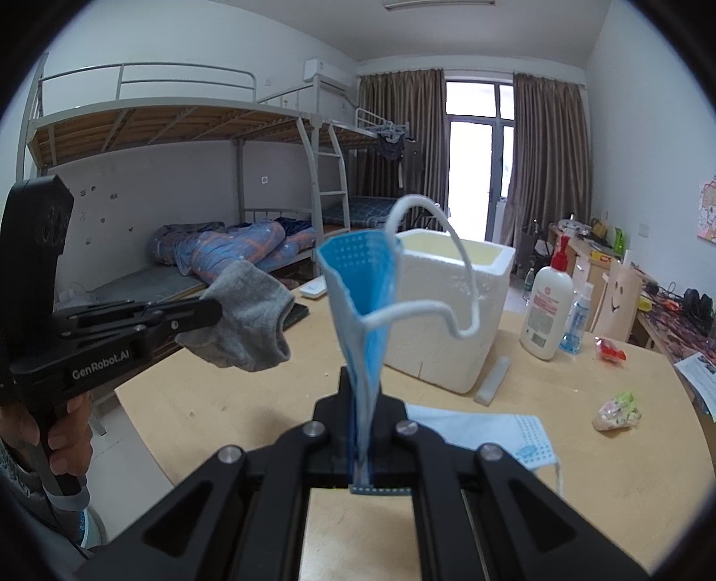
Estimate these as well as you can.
Along the camera's viewing axis, how much farther is the spot at pixel (264, 86) than the spot at pixel (265, 101)? Answer: Roughly 0.27 metres farther from the camera.
Please estimate how far the spot at pixel (479, 161) lies from the spot at pixel (319, 471). Answer: About 3.91 metres apart.
What's the z-distance of the spot at pixel (479, 161) from the camera? Answer: The camera is 3.04 metres from the spot at pixel (479, 161).
Judging from the image, how far is the spot at pixel (343, 498) from the spot at pixel (265, 101)? Answer: It comes to 2.64 metres.
What is the Euclidean distance between the spot at pixel (264, 86) and the spot at pixel (263, 148)? Answer: About 0.75 metres.
